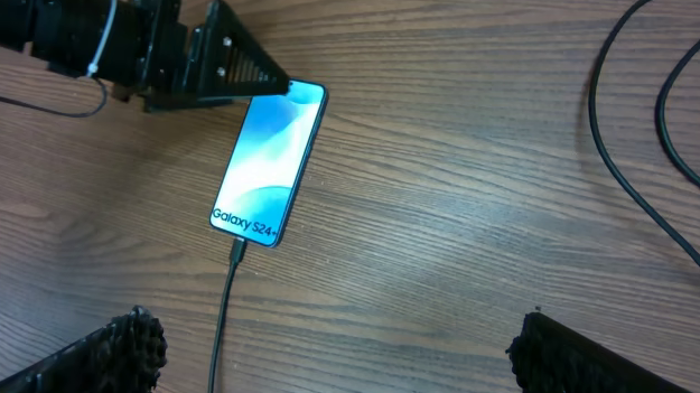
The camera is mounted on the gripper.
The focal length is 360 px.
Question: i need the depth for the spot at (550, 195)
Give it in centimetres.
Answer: 28.6 cm.

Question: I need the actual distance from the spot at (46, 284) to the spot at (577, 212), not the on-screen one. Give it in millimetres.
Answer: 521 mm.

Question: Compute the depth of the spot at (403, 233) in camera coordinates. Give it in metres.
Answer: 0.307 m.

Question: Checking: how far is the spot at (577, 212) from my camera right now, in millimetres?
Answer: 280 mm.

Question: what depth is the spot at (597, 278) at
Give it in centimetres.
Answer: 27.0 cm.

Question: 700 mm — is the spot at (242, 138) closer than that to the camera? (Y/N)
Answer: Y.

